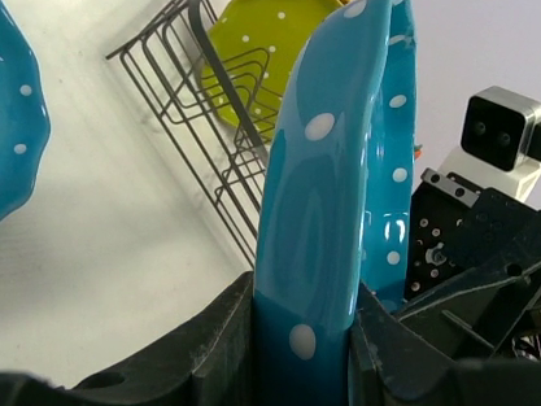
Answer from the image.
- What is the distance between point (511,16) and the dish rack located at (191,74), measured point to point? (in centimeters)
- 54.1 cm
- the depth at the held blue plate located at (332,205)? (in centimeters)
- 10.7 cm
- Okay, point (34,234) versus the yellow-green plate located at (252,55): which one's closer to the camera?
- point (34,234)
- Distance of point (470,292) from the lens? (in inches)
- 9.1 in
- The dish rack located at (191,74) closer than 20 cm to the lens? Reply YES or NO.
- NO
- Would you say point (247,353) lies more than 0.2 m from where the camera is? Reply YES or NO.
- NO
